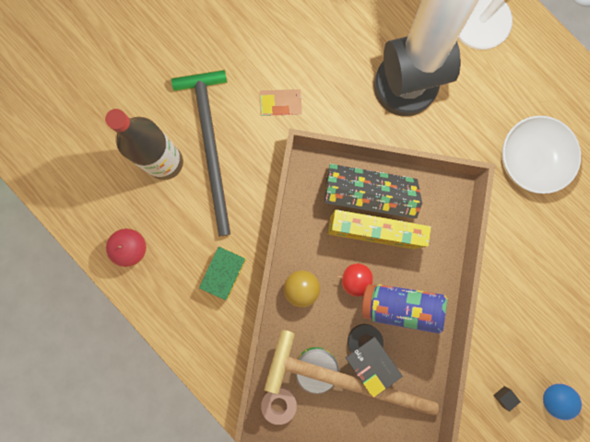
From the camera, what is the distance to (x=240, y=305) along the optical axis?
1.002 metres

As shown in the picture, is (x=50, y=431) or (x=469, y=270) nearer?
(x=469, y=270)

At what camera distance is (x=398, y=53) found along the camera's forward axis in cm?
87.4

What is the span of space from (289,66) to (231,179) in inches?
10.39

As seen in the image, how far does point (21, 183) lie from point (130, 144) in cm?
36.7

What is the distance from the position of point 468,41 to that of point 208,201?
631 millimetres

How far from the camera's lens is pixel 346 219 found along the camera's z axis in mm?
926

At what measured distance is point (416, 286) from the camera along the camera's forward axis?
1011 millimetres

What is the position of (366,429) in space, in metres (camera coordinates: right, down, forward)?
(0.139, 0.408, 0.984)

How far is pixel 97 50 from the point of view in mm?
1042

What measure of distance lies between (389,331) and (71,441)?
1358 millimetres

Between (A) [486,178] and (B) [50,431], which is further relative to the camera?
(B) [50,431]

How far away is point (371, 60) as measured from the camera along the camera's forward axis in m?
1.054

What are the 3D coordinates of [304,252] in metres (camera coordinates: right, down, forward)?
(0.019, 0.064, 1.012)

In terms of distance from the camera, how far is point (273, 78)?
104.5 centimetres

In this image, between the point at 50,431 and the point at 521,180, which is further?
the point at 50,431

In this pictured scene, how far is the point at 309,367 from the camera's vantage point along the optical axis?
91.8 cm
